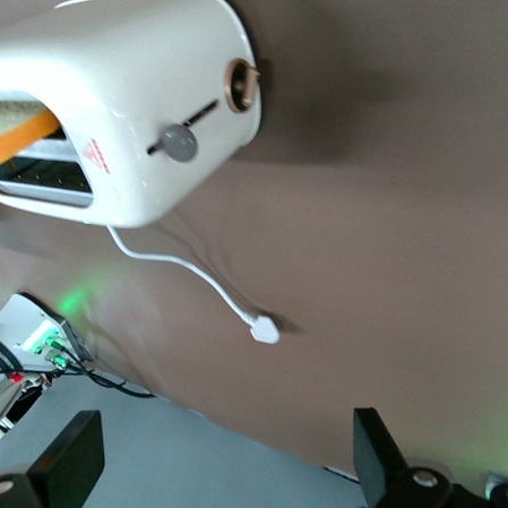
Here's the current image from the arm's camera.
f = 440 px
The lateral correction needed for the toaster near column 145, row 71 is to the left.
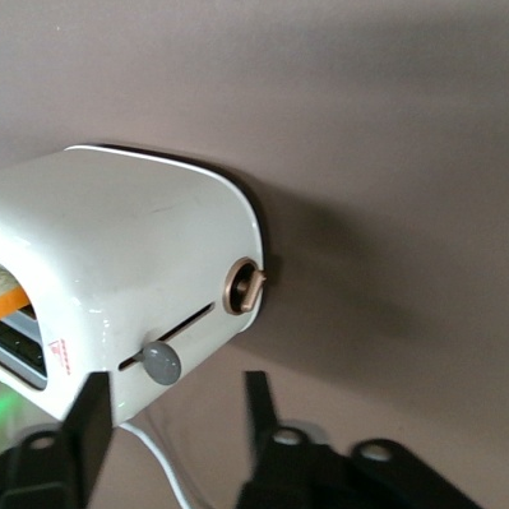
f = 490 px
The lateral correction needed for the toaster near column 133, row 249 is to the left.
